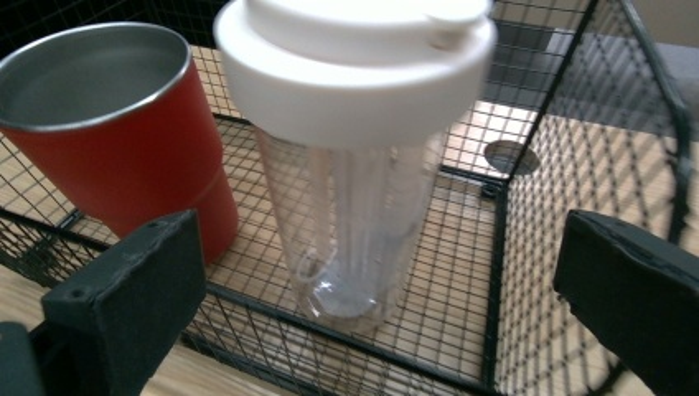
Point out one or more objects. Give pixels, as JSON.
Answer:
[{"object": "clear lidded tumbler", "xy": [355, 155]}]

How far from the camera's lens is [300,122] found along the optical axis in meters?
0.097

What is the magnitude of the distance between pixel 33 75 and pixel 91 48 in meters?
0.029

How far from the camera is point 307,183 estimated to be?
120 millimetres

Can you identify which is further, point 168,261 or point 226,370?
point 226,370

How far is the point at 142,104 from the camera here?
0.139 metres

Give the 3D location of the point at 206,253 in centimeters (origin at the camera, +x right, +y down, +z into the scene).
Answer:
(-9.1, 3.6, 23.0)

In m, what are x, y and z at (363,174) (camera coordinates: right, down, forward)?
(0.005, -0.007, 0.113)

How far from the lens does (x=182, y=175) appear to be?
173 mm

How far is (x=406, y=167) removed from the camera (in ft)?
0.377

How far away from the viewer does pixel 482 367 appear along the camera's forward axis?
206mm

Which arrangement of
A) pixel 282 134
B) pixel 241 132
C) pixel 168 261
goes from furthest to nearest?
1. pixel 241 132
2. pixel 282 134
3. pixel 168 261

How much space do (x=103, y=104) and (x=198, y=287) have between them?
0.562 feet

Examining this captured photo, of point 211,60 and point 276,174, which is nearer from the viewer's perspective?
point 276,174

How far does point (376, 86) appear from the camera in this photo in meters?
0.090

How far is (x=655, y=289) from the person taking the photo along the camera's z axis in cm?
6.2

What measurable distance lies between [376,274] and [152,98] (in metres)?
0.118

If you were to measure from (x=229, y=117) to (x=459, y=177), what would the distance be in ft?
0.759
